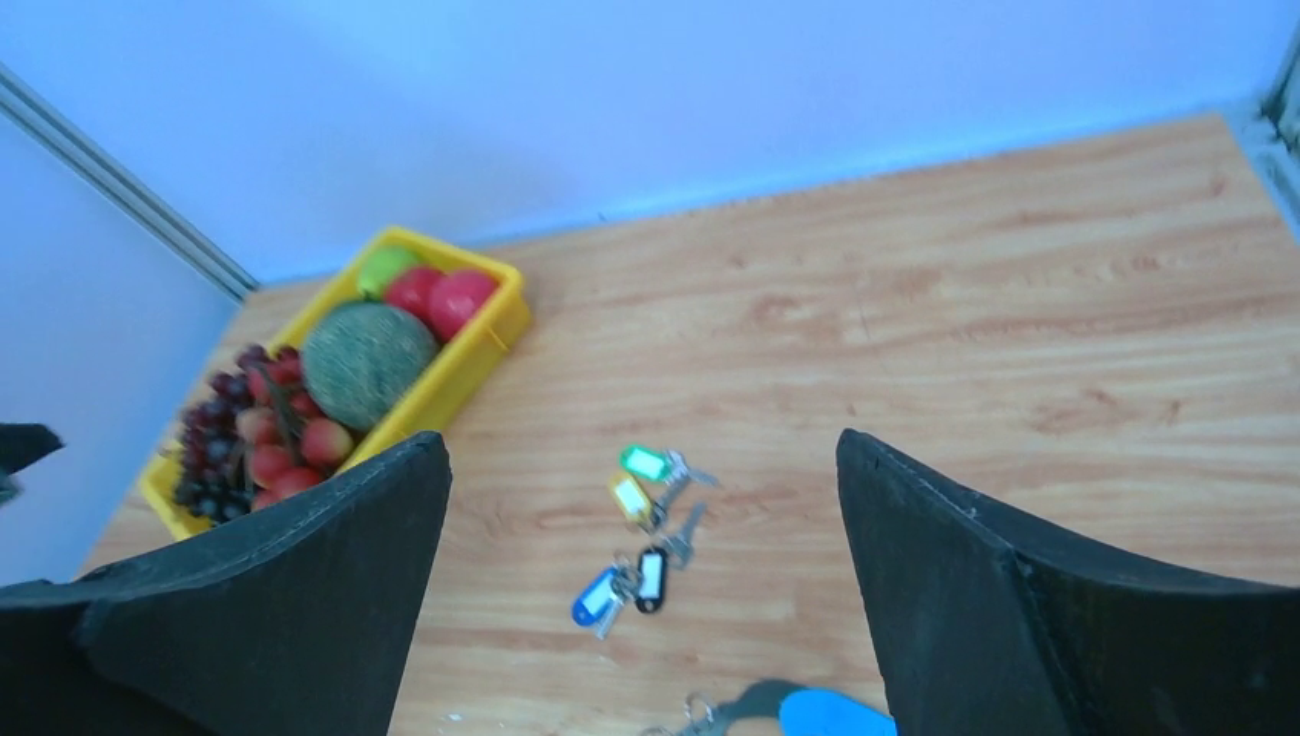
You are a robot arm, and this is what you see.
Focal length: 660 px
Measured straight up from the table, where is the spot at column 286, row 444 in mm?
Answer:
Its height is 76 millimeters.
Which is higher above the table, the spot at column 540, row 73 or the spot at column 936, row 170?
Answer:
It's the spot at column 540, row 73.
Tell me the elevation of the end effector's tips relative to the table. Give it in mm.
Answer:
The drop is 322 millimeters.
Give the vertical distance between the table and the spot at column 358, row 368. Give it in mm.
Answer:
Its height is 103 millimeters.
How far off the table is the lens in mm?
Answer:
It's 442 millimeters up.
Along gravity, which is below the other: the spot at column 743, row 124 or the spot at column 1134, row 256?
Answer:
The spot at column 1134, row 256 is lower.
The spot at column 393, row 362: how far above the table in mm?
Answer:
Its height is 88 millimeters.
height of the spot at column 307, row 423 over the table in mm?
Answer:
Its height is 76 millimeters.
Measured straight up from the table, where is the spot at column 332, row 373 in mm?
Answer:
Its height is 108 millimeters.
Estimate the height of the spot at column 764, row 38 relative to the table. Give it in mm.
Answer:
It's 149 millimeters up.
